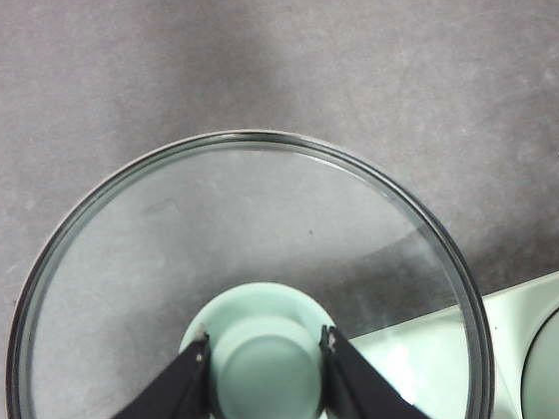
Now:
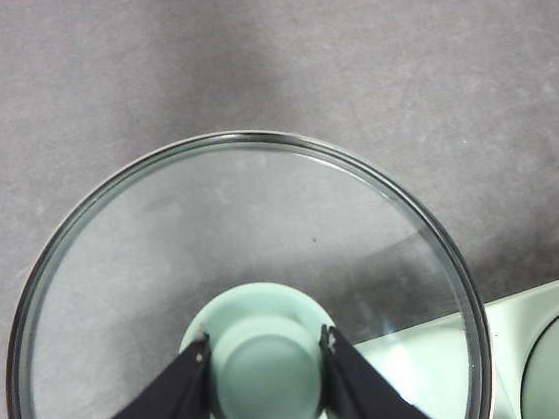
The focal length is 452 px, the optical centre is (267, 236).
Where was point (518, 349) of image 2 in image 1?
[518, 342]
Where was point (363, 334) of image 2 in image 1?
[361, 328]
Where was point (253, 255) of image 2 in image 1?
[248, 249]
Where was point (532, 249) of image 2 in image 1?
[532, 240]
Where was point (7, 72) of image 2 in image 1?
out of view
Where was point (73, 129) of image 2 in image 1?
[63, 121]
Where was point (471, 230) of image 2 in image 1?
[470, 221]
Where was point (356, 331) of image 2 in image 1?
[354, 325]
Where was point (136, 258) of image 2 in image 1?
[129, 253]
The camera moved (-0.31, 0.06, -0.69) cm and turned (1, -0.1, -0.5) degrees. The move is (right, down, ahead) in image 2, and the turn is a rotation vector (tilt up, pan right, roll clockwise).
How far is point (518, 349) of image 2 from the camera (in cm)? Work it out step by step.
In image 1: (518, 342)
Lens distortion: small
Corrected for the turn = (518, 342) rotated by (-1, 0.1, 0.5) degrees = (519, 353)
Shift in y = 353 - 349 = 4 px, too small to triangulate
Depth ≈ 30.3 cm
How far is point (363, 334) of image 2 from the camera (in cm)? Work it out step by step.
In image 1: (361, 328)
Lens distortion: small
Corrected for the turn = (361, 328) rotated by (-1, 0.1, 0.5) degrees = (361, 337)
Shift in y = 337 - 334 = 3 px, too small to triangulate
Depth ≈ 34.6 cm
